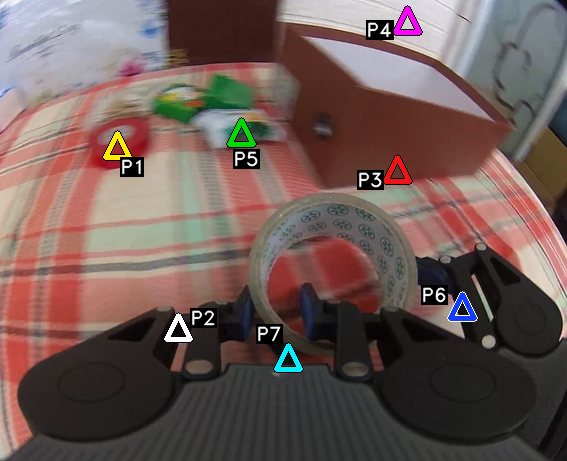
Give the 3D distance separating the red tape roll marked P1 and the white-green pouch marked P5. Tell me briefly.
~0.126 metres
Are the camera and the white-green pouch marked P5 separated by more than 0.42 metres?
No
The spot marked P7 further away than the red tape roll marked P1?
No
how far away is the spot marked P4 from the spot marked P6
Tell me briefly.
Close to 0.651 metres.
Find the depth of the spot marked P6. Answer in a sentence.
I'd estimate 0.099 metres.
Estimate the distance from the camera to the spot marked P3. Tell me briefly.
Close to 0.239 metres.
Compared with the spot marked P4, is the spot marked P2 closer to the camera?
Yes
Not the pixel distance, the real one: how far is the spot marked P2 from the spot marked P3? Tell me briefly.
About 0.238 metres, straight-line.
